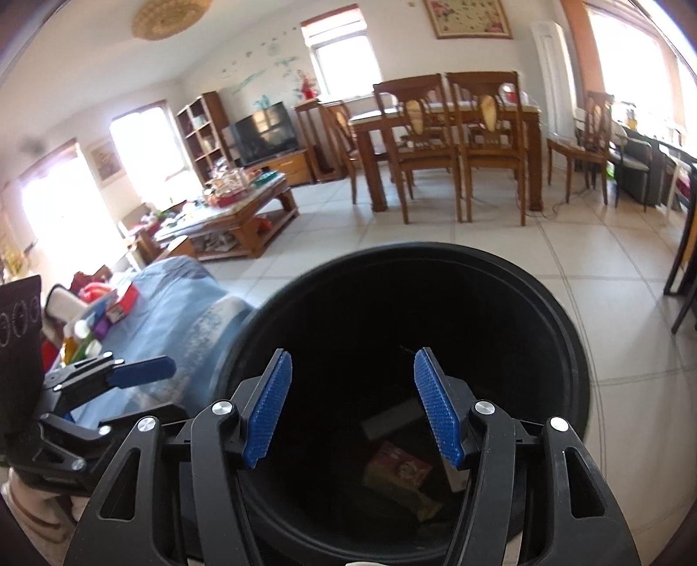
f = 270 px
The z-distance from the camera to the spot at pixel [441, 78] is 3.6ft.
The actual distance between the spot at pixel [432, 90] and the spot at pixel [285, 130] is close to 8.4ft.
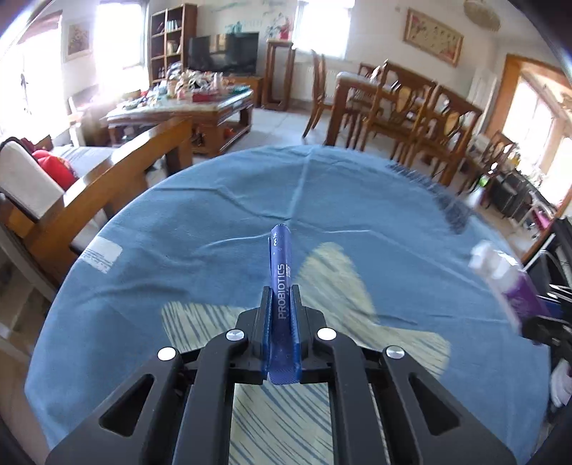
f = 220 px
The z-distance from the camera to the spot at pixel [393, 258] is 0.6ft.
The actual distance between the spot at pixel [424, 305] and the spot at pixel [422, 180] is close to 0.7ft.
